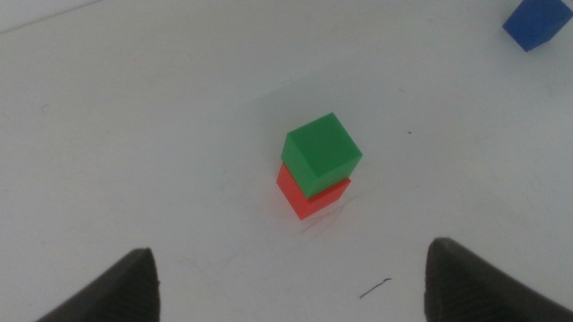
**Question:** I'd like the distance from the camera to point 370,292. (in cm) Answer in a sentence.
**Answer:** The estimated depth of point 370,292 from the camera is 44.0 cm.

**Question:** Give the depth of point 434,17 relative to the camera. (in cm) Answer in a sentence.
**Answer:** As far as I can tell, point 434,17 is 63.7 cm from the camera.

**Question:** Distance from point 469,38 to point 73,135? (in cm) Answer in a sentence.
**Answer:** Between point 73,135 and point 469,38, the distance is 52.4 cm.

**Question:** How far does the camera sit from point 346,171? (in cm) Answer in a sentence.
**Answer:** The camera is separated from point 346,171 by 40.3 cm.

**Question:** From where this photo was taken, how far away is point 93,6? (in cm) Answer in a sentence.
**Answer:** The distance from the camera to point 93,6 comes out to 58.1 cm.

**Question:** Give an estimate of the distance between point 434,17 and point 191,236. (in cm) Answer in a sentence.
**Answer:** From point 434,17 to point 191,236 it is 45.6 cm.

